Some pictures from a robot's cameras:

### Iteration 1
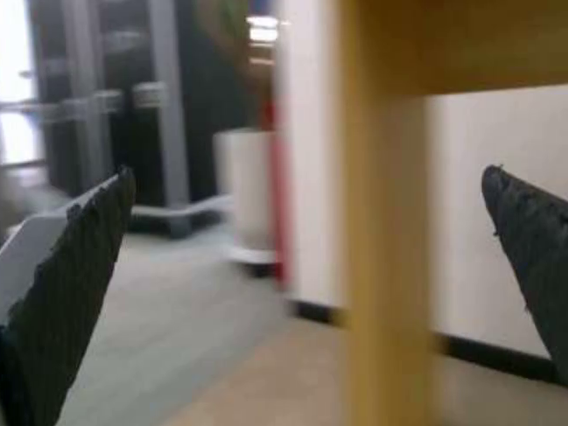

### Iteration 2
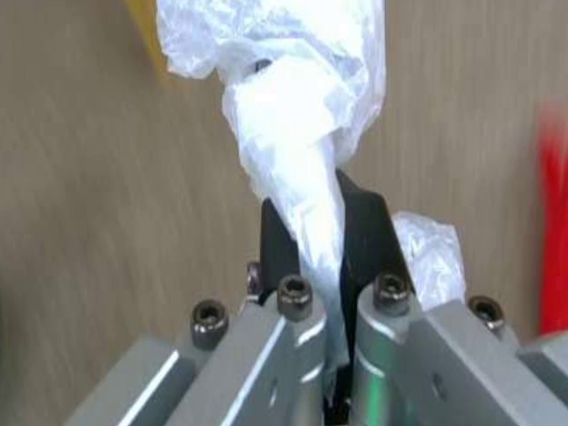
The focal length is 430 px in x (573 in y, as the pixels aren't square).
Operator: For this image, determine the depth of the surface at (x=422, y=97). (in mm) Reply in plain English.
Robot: Depth: 413 mm.
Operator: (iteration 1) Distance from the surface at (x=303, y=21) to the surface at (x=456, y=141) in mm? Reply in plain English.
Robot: About 527 mm.
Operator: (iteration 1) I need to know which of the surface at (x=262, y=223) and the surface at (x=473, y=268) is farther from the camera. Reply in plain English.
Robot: It would be the surface at (x=262, y=223).
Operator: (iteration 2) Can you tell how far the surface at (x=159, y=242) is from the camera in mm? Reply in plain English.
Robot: Somewhere near 412 mm.
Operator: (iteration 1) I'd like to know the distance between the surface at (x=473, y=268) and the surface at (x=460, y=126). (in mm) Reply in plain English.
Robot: 282 mm
